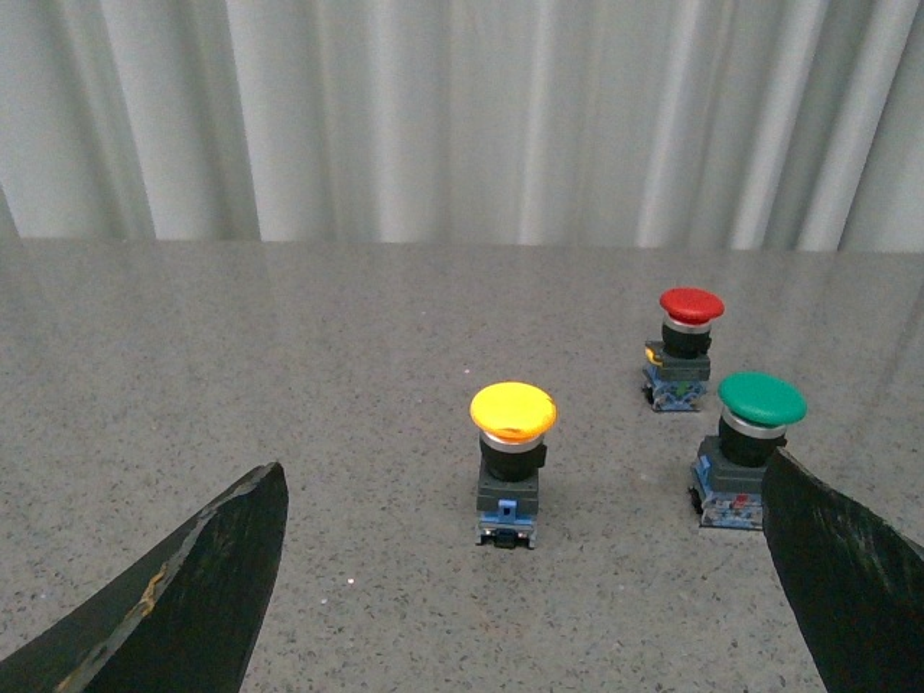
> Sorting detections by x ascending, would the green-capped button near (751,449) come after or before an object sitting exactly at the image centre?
after
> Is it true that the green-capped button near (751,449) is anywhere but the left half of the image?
yes
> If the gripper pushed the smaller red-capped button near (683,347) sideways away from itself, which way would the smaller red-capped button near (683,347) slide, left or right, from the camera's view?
right
